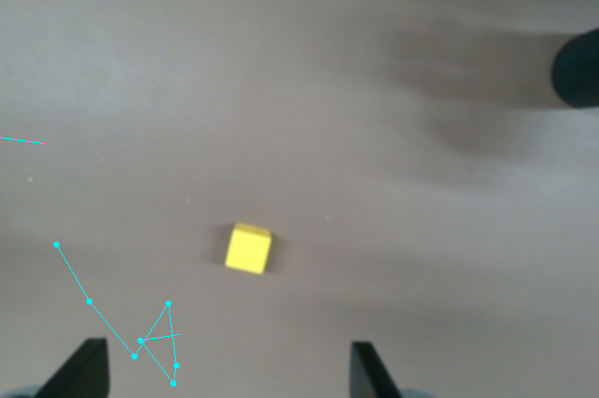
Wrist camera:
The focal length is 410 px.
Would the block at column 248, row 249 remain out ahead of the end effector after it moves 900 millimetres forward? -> Nope
